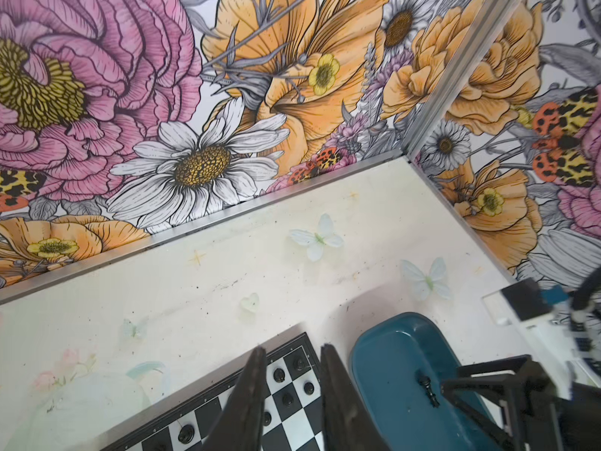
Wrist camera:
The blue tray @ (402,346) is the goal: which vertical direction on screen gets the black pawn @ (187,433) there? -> up
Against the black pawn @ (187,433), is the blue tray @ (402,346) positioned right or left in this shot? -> right
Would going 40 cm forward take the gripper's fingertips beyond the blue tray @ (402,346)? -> yes
